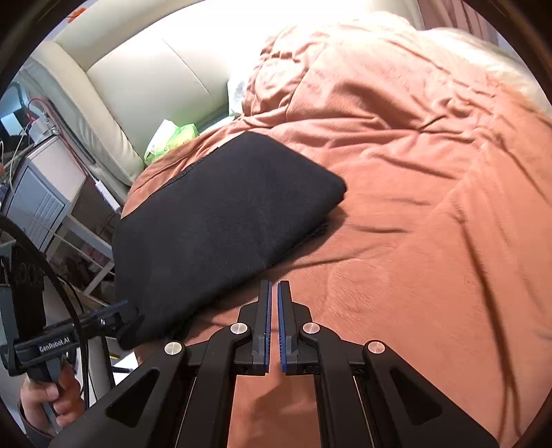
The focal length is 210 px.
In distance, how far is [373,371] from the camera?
0.052 m

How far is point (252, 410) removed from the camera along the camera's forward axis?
13.2cm

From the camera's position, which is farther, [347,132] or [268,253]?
[347,132]

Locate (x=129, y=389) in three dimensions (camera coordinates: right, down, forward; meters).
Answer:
(-0.043, 0.048, 0.042)

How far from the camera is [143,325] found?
0.177 m

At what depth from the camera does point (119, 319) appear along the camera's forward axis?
0.608ft

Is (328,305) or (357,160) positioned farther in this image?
(357,160)

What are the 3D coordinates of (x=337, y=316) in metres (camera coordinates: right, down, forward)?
(0.052, 0.069, 0.162)

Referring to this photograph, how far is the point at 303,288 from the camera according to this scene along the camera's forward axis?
181mm

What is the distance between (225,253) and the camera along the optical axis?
191 mm

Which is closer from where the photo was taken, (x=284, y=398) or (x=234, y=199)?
(x=284, y=398)

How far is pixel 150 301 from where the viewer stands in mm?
183

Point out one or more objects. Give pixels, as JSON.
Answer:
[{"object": "cream headboard", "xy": [155, 69]}, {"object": "orange blanket", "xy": [414, 207]}]

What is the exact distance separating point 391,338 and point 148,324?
0.217 metres

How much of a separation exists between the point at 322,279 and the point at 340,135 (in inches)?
8.59

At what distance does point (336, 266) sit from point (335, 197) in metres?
0.060

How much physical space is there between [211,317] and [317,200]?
0.150m

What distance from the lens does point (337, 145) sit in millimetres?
292
